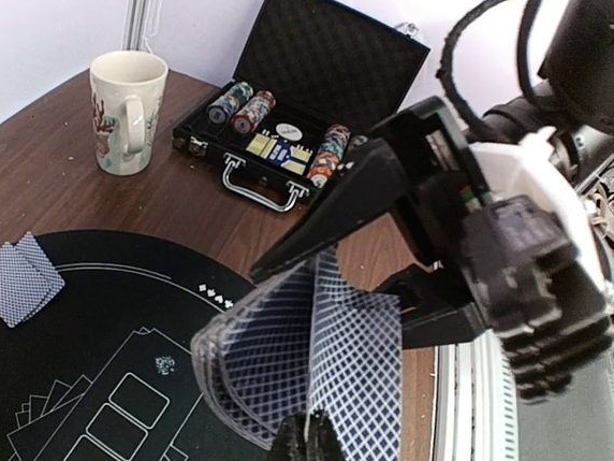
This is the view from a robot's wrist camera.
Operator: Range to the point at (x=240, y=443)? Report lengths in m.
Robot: 0.272 metres
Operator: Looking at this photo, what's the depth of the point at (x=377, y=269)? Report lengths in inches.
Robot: 18.8 inches
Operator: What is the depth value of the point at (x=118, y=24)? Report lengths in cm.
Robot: 58.6 centimetres
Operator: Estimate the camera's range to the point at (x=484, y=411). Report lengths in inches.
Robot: 15.0 inches
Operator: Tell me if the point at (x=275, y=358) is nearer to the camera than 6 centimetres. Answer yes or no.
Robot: No
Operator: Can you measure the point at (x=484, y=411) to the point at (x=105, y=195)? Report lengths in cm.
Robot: 54.5 centimetres
